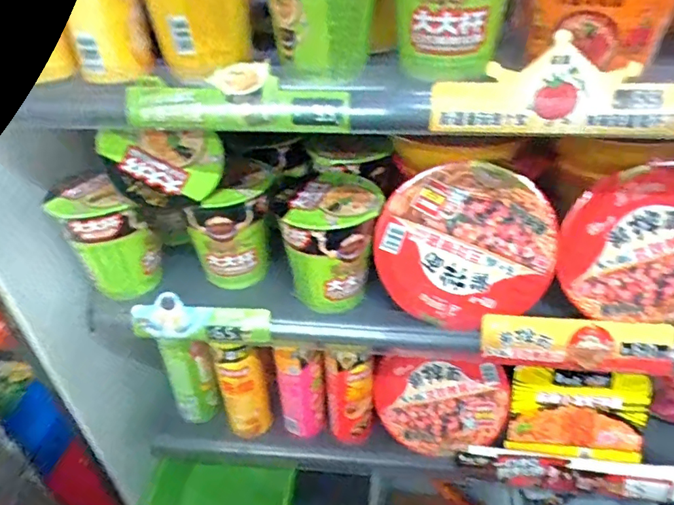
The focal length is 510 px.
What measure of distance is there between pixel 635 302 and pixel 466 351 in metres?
0.188

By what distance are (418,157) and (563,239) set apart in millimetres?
177

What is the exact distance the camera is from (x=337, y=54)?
420mm

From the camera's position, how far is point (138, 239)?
59.6 centimetres

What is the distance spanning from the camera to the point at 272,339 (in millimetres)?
615

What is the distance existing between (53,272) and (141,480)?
357 mm

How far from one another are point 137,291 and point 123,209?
11.7cm

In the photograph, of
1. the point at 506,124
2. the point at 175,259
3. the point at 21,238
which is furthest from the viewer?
the point at 175,259

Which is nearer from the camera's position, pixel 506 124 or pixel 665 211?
pixel 506 124

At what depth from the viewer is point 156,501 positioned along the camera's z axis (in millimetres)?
833

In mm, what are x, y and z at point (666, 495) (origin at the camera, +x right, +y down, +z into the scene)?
(455, 335, 708)

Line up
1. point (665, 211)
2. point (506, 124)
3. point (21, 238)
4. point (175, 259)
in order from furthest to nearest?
point (175, 259) > point (21, 238) > point (665, 211) > point (506, 124)

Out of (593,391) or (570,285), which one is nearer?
(570,285)

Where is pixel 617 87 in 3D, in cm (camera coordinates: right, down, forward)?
(22.2, -13.1, 40.7)

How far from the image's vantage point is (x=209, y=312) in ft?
2.007

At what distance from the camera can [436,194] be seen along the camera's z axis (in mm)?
539

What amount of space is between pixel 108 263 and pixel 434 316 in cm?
38.2

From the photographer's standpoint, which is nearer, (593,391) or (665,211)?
(665,211)

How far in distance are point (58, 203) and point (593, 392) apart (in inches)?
28.03

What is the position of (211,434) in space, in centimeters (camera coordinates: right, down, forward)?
(-19.4, 28.3, 79.6)

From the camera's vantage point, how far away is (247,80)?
434 mm

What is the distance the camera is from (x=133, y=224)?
0.582 m

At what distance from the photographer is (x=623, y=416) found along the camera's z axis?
69.6cm
